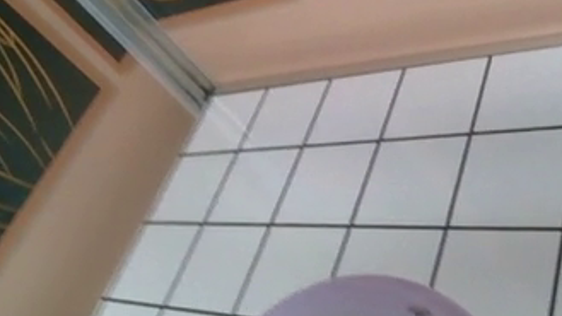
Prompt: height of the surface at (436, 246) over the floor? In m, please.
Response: about 0.000 m

